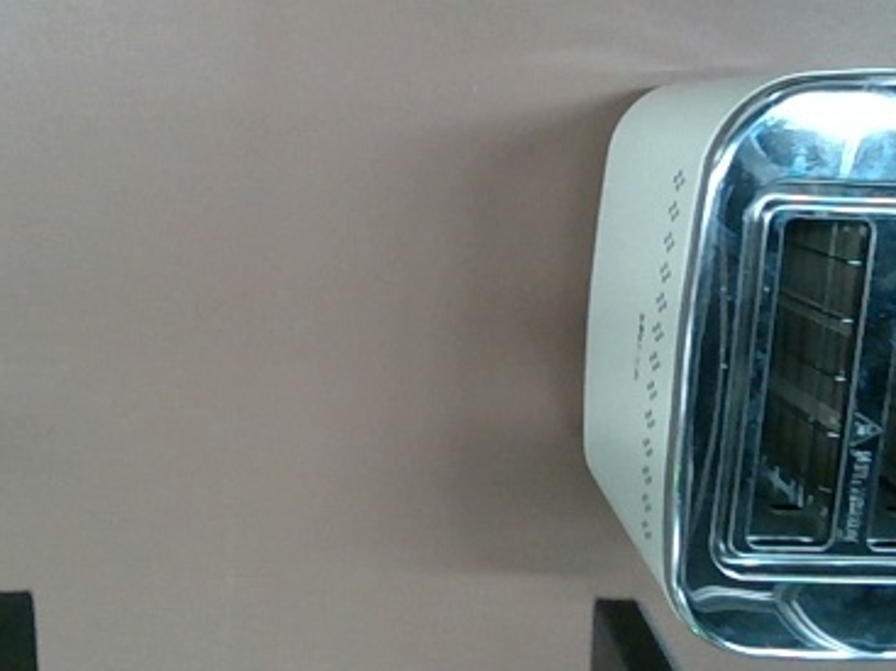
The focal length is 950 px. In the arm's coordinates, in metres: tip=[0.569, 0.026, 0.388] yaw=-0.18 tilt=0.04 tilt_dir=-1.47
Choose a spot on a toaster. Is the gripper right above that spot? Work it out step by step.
Toaster: at (845, 359)
Where the gripper would land: (352, 276)
Gap right in the image ≈ 0.202 m
Gap up in the image ≈ -0.010 m
Image right, in the arm's axes = (cos(yaw), sin(yaw)) = (cos(-0.18), sin(-0.18)) = (0.984, -0.179)
Image up, in the arm's axes = (-sin(yaw), cos(yaw)) = (0.179, 0.984)
Move = gap right × image right + gap up × image up = 0.202 × (0.984, -0.179) + (-0.010) × (0.179, 0.984) = (0.197, -0.046) m
Goal = tip + move = (0.569, 0.026) + (0.197, -0.046) = (0.766, -0.020) m
Distance to move = √(0.197² + (-0.046)²) = 0.202 m
Lined up (within 0.02 m)? 0.202 ≥ 0.02, so no
